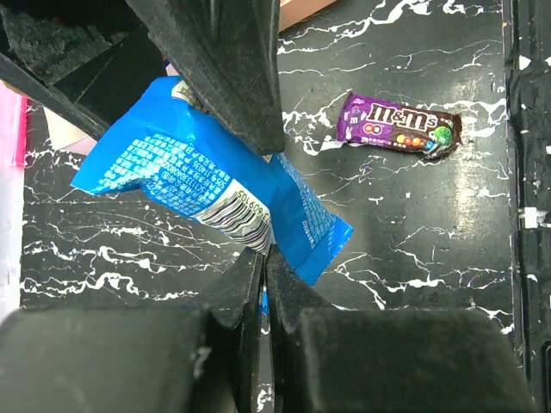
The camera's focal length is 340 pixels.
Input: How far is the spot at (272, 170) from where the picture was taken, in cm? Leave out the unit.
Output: 12.4
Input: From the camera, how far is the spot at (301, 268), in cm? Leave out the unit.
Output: 16.1
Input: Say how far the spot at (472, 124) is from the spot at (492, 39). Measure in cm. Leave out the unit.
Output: 9.2
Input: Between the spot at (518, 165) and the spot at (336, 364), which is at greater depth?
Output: spot at (518, 165)
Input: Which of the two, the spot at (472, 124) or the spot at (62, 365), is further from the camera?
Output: spot at (472, 124)
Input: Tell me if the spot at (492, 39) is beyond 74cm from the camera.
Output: no
